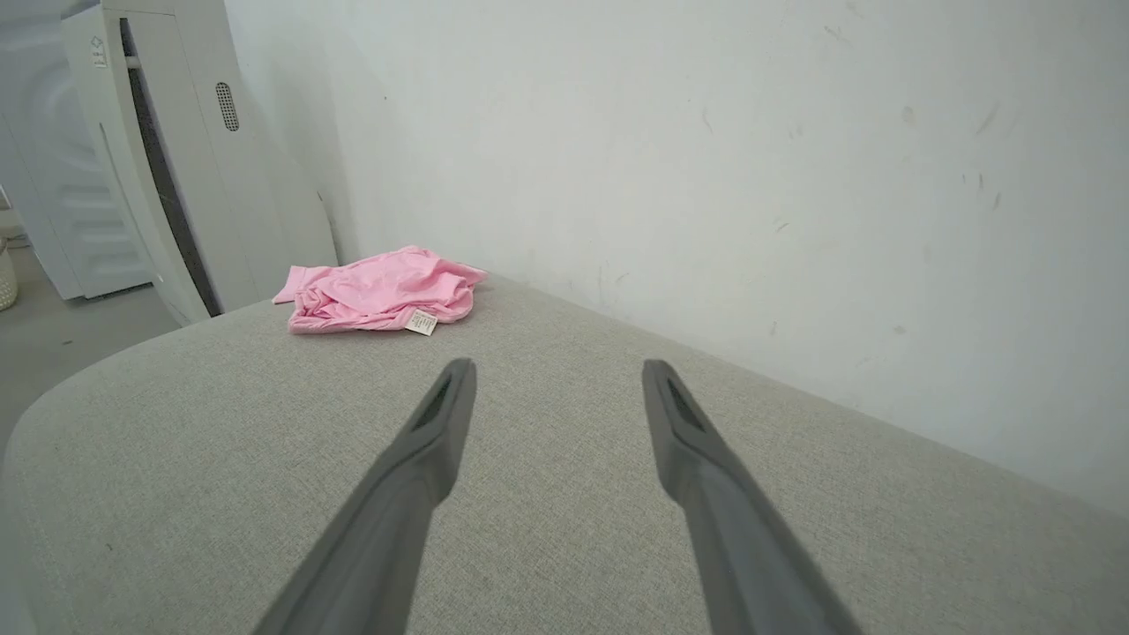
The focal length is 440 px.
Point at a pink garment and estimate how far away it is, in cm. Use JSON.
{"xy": [366, 294], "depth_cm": 46.5}
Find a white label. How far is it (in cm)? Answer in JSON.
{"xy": [421, 323], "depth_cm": 43.8}
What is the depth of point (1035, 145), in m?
0.35
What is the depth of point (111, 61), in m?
0.66
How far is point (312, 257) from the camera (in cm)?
109.1
